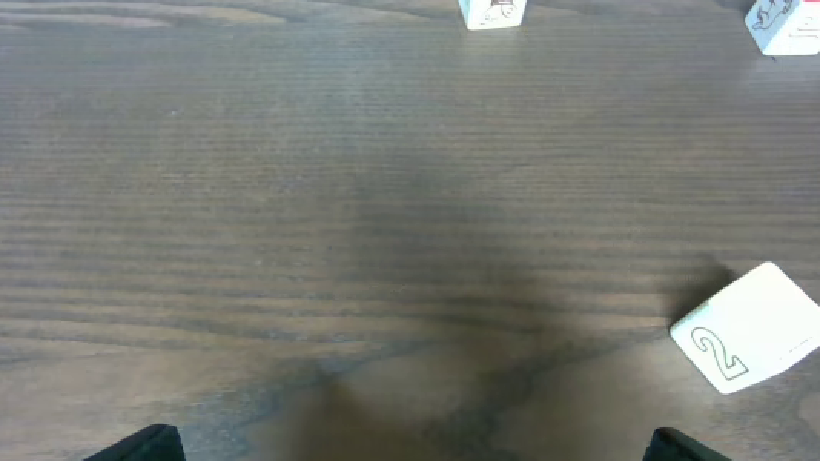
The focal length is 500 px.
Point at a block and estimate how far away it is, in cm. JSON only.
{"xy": [759, 326], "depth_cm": 16.0}
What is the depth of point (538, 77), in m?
0.250
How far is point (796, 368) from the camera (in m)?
0.185
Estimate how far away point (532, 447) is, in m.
0.172
